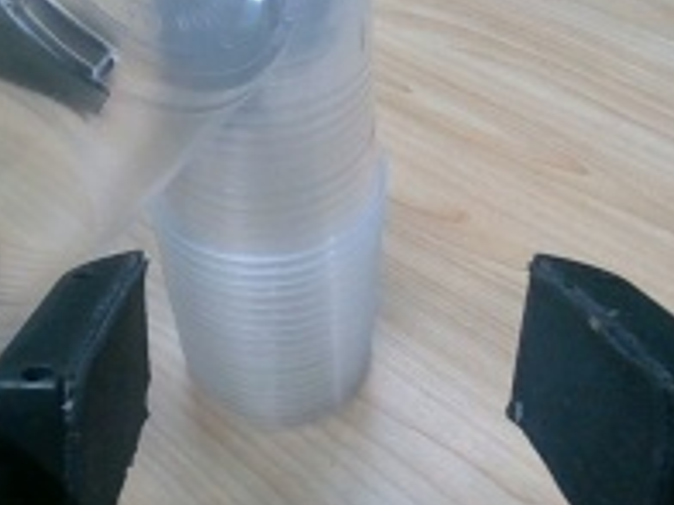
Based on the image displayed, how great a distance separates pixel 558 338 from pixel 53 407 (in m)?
0.06

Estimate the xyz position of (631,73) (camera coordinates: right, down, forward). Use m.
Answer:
(0.153, -0.094, 0.413)

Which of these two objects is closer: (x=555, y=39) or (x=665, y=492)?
(x=665, y=492)

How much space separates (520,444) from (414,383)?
0.04 metres

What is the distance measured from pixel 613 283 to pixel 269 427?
18.5 centimetres

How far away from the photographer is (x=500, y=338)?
0.965 ft

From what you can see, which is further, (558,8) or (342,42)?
(558,8)

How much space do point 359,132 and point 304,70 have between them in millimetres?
28

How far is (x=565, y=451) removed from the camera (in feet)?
0.30

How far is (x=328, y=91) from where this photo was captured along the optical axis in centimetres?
17.4

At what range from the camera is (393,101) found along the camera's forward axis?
1.292 ft

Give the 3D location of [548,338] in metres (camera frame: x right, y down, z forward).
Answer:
(0.026, 0.011, 0.097)

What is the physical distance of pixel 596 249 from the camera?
327 millimetres

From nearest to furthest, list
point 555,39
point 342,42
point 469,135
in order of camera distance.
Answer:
1. point 342,42
2. point 469,135
3. point 555,39

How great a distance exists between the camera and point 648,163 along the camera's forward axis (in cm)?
36.5

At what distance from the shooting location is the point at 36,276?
136 millimetres

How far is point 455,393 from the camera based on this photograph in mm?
277

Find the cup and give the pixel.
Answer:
[84, 18]
